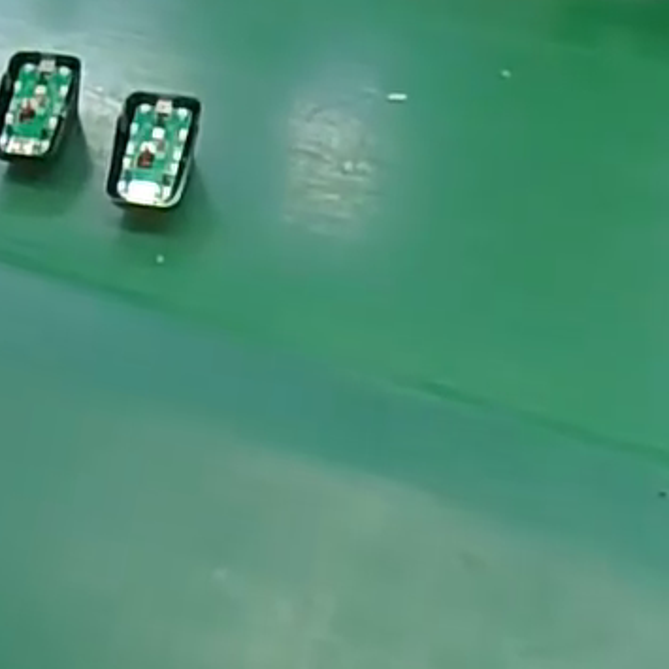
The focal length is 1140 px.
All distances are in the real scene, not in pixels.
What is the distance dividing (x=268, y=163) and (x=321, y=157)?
0.032 m

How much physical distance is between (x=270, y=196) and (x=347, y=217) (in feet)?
0.144

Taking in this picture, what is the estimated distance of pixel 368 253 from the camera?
604mm

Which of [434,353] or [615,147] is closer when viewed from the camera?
[434,353]

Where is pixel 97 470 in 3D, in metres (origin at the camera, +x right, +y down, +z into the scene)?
(-0.104, 0.059, 0.501)

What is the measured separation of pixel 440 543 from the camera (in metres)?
0.493

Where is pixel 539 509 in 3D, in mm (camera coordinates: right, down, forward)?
(85, 72, 505)

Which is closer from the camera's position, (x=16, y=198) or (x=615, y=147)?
(x=16, y=198)

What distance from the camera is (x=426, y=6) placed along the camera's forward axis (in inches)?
29.84

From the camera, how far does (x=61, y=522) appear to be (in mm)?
487

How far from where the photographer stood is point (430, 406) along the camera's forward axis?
21.45 inches

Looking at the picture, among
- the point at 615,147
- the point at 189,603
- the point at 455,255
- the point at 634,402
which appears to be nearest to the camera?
the point at 189,603

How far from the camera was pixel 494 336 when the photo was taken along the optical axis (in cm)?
57.3

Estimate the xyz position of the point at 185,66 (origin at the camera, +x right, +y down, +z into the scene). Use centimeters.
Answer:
(-9.3, -16.7, 69.5)

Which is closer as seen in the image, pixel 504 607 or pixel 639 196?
pixel 504 607

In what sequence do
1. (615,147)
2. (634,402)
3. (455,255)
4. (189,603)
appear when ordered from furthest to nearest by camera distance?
1. (615,147)
2. (455,255)
3. (634,402)
4. (189,603)

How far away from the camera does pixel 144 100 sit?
2.009 feet

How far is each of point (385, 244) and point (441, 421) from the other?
0.373 feet

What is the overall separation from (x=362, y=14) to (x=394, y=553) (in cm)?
39.4

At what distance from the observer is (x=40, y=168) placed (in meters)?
0.643

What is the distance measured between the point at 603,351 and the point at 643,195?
139 millimetres

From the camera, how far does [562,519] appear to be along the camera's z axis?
0.502 meters

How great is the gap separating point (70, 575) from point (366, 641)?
0.399 ft
